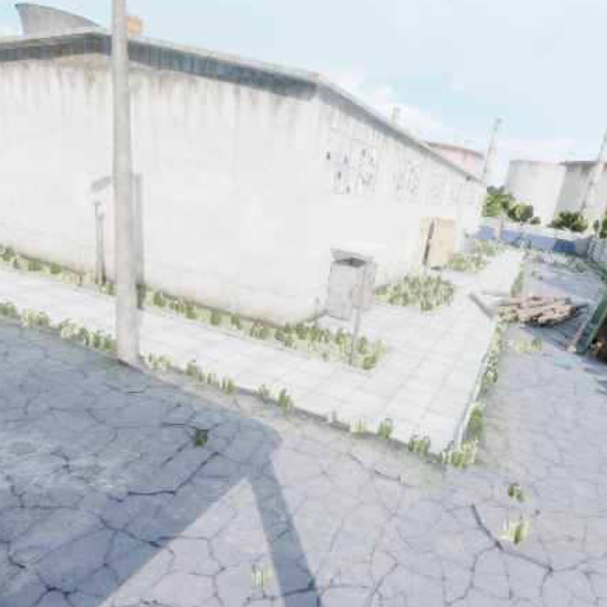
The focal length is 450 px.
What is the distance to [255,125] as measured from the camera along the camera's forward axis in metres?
15.5

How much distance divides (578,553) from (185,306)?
49.2ft

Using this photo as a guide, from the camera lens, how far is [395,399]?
38.7ft

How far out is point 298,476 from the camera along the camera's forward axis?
26.9ft

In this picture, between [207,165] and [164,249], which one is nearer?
[207,165]

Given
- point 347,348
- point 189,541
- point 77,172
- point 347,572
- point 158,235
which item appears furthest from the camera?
point 77,172

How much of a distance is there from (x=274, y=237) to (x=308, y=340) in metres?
3.76

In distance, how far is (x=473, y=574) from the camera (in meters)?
6.16

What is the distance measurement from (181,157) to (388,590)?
51.0ft

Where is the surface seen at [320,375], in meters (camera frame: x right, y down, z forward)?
(0.54, 2.12, 12.86)

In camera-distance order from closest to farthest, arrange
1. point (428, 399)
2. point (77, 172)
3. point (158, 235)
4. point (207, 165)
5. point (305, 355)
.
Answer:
point (428, 399), point (305, 355), point (207, 165), point (158, 235), point (77, 172)

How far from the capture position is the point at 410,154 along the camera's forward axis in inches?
974

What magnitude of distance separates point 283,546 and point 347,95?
14.0 meters

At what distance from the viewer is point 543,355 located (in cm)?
1704

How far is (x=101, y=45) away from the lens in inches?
705

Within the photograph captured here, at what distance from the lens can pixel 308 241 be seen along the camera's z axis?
1617 centimetres

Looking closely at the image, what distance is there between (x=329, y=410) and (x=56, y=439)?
5654 millimetres

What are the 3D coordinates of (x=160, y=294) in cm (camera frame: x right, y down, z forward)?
(-530, -24, 1770)

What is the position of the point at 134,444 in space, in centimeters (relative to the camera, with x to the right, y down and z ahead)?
(-321, 275, 879)

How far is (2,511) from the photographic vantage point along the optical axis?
6.86 m

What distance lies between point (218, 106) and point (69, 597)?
1459 centimetres

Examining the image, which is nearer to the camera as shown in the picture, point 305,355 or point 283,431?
point 283,431

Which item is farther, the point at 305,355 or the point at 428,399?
the point at 305,355
